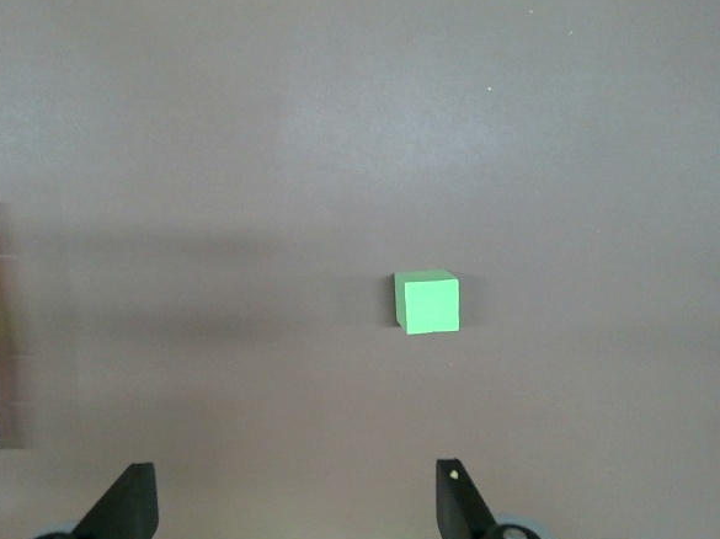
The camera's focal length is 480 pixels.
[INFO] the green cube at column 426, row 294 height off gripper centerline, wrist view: 0.7 in up.
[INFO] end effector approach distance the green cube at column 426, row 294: 14.3 in.
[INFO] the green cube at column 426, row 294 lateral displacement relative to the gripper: 4.8 in to the right.
